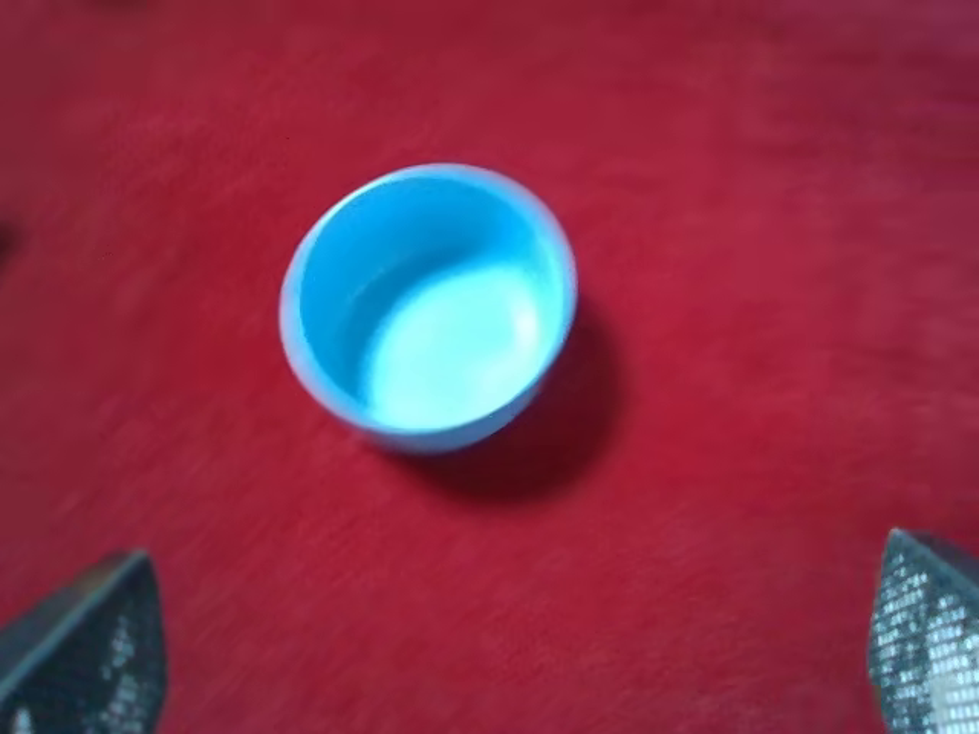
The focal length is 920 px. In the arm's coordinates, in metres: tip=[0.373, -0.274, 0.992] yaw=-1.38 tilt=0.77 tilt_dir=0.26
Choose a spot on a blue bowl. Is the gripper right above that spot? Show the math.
Blue bowl: at (294, 314)
Spot straight below the gripper: (543, 694)
Gap right in the image ≈ -0.096 m
Gap up in the image ≈ 0.143 m
Image right, in the arm's axes = (cos(yaw), sin(yaw)) = (cos(-1.38), sin(-1.38)) = (0.190, -0.982)
Image up, in the arm's axes = (-sin(yaw), cos(yaw)) = (0.982, 0.190)
Move = gap right · image right + gap up · image up = -0.096 · (0.190, -0.982) + 0.143 · (0.982, 0.190) = (0.122, 0.121) m
Target = tip + move = (0.373, -0.274) + (0.122, 0.121) = (0.495, -0.153) m
Distance to move = √(0.122² + 0.121²) = 0.172 m
Lined up (within 0.02 m)? 0.172 ≥ 0.02, so no
